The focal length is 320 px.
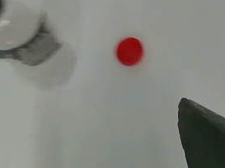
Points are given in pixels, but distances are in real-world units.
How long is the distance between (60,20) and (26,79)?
3.48 inches

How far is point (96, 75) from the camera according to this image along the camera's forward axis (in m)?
0.376

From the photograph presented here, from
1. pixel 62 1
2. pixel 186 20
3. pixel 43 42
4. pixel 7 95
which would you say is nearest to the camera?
pixel 43 42

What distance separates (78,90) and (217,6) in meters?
0.182

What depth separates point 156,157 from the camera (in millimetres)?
328

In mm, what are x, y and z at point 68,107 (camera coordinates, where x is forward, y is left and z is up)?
(371, 51, -27)

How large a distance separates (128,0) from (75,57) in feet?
0.319

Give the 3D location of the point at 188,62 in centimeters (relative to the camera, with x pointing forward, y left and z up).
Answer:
(35.3, -8.0, 2.4)

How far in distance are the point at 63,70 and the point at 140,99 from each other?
0.102 meters

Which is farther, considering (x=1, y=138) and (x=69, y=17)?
(x=69, y=17)

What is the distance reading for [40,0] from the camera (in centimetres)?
43.9

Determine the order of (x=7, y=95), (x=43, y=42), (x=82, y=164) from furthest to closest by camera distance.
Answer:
1. (x=7, y=95)
2. (x=82, y=164)
3. (x=43, y=42)

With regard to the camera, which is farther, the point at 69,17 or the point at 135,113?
the point at 69,17

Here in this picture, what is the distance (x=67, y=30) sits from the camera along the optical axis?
1.341 feet

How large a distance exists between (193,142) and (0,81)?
0.331m

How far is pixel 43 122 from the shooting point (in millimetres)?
373

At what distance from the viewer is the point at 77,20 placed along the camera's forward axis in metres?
0.410

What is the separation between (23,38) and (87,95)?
115mm

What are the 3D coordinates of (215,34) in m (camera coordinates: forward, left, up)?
(0.355, -0.110, 0.054)

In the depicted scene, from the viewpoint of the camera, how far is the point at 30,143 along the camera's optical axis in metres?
0.369

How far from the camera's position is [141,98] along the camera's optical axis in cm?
35.2

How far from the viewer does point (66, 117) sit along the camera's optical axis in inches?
14.50
